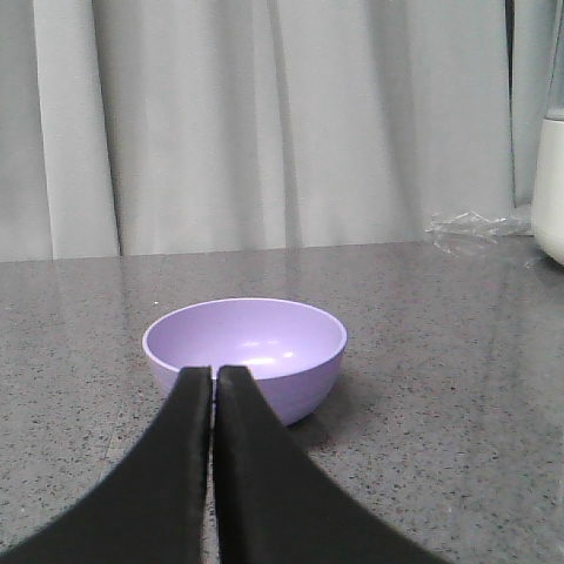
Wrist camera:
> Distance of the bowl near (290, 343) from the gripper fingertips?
roughly 31 cm
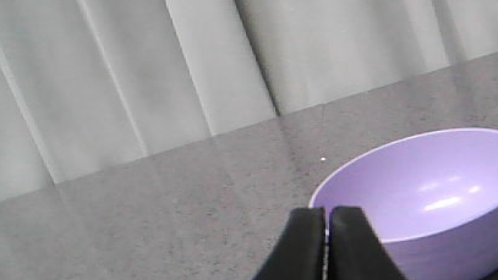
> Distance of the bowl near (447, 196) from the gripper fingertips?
roughly 29 cm
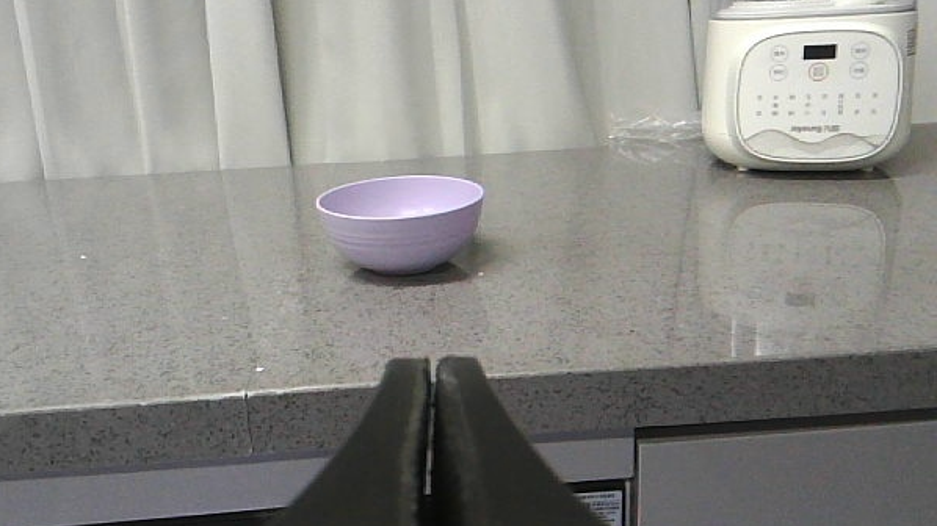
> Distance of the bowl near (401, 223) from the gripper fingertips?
roughly 44 cm
